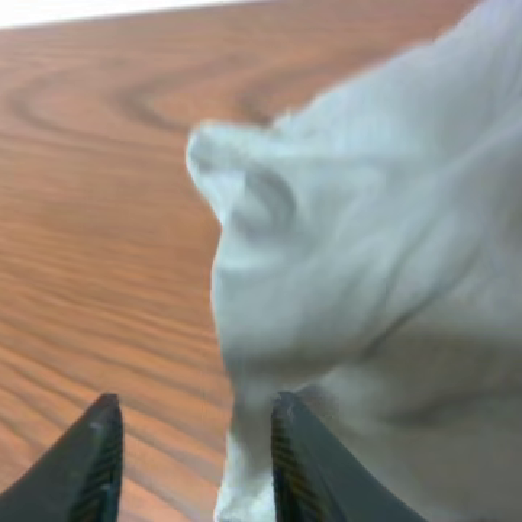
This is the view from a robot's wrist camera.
Q: left or right of the gripper, the pale cloth at [440, 205]? Answer in a sentence.
A: The answer is right.
Q: From the tips of the fingers, how far forward along the approach axis is the pale cloth at [440, 205]? Answer in a sentence.
A: The pale cloth at [440, 205] is 14.5 centimeters ahead.
